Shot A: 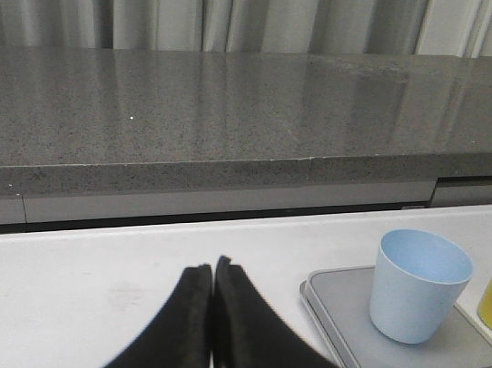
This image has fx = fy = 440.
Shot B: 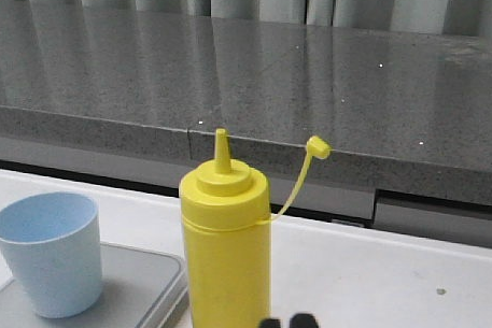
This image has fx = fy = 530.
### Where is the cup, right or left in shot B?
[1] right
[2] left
2

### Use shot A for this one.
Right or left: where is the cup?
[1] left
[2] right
2

